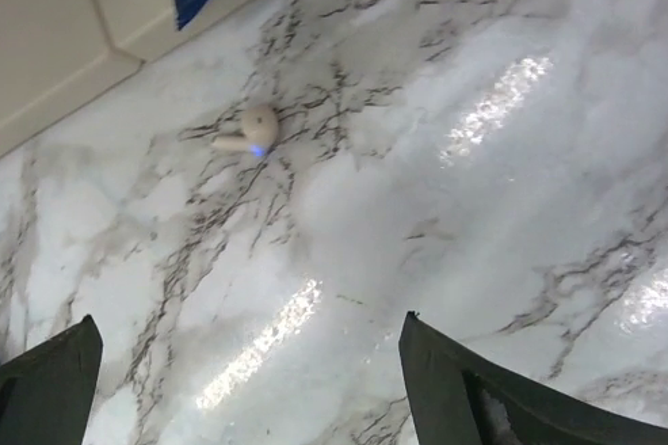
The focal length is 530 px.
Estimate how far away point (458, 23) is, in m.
0.19
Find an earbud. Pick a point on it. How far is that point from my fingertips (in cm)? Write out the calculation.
Where the fingertips would meet: at (248, 337), depth ≈ 14.9 cm
Earbud: at (259, 122), depth ≈ 21.5 cm
Forward = object depth − fingertip depth = 21.5 − 14.9 = 6.6 cm
Right of the fingertips ≈ 0.2 cm
Down from the fingertips ≈ -7.8 cm
Straight-line distance = √(forward² + right² + down²) = √(6.6² + 0.2² + (-7.8)²) = 10.2 cm
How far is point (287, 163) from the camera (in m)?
0.23
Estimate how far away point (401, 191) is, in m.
0.21
